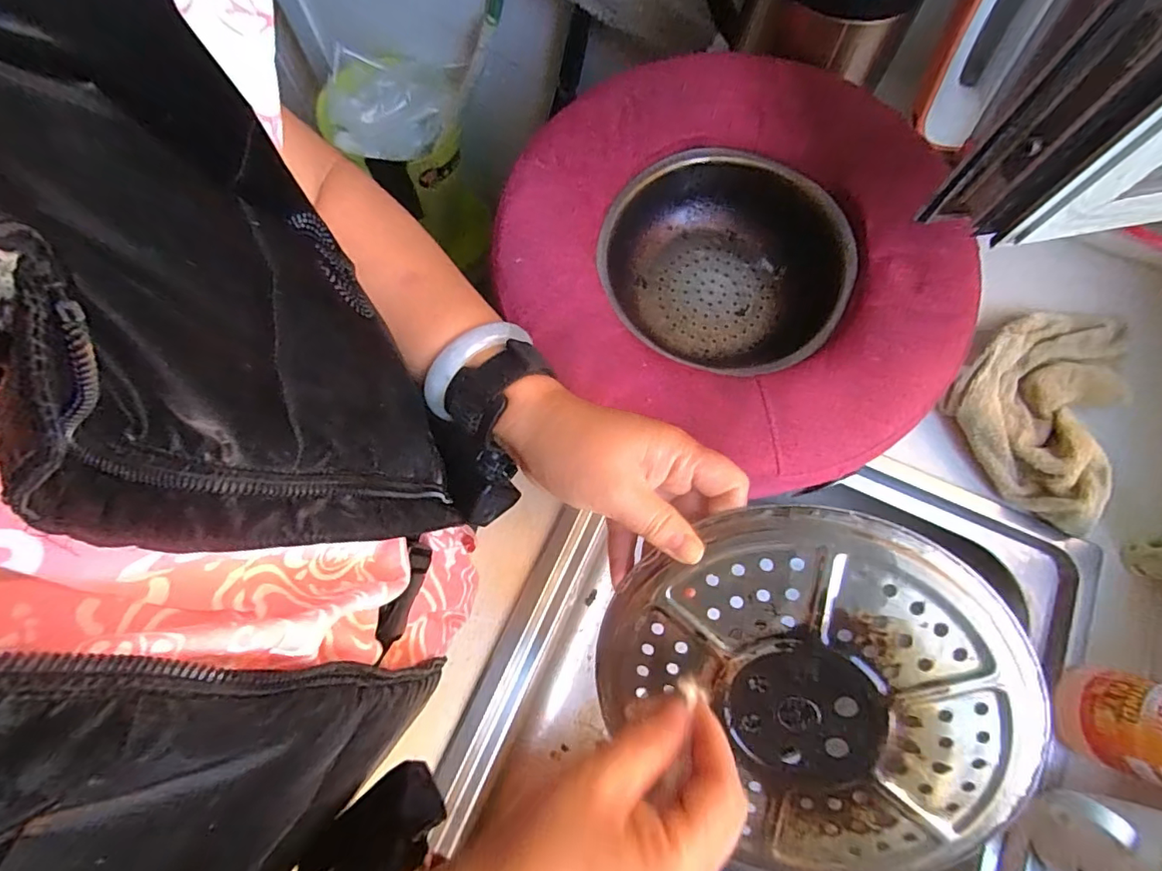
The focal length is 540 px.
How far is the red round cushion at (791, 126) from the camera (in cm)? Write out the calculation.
Edge pixels: (492, 272), (982, 272)
True size ≈ 39.1 cm
Apparent size = 982 - 492 = 490 px
Depth = focal length · true size / apparent size = 540 · 39.1 / 490 = 43.1 cm
